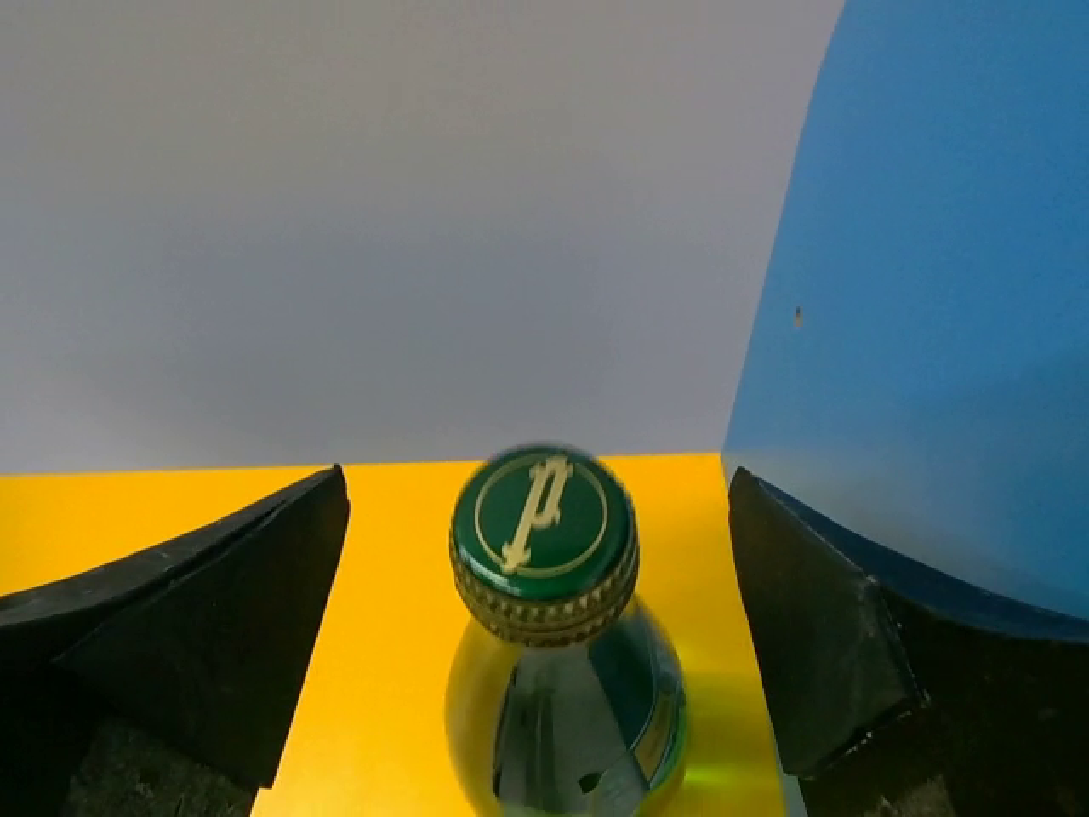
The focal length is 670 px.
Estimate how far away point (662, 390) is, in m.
0.29
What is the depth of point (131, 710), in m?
0.08
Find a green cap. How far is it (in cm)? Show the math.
Location: (541, 531)
Edges: (532, 445), (554, 644)
Apparent span = √((554 - 532)² + (644 - 445)²) = 200 px
Actual span ≈ 2.9 cm
Distance from the camera = focal length · actual span / apparent span = 670 · 2.9 / 200 = 9.7 cm
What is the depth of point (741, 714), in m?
0.25
